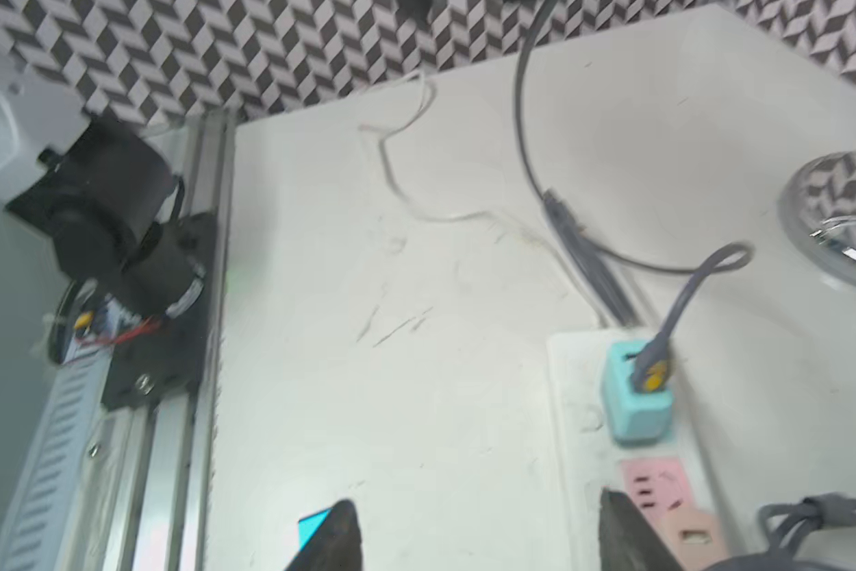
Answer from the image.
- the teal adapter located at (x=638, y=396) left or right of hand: right
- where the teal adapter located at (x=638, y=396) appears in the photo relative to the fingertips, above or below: above
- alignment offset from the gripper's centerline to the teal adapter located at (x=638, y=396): 10.3 cm to the right and 8.3 cm down
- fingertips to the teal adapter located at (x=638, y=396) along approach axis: 12.8 cm
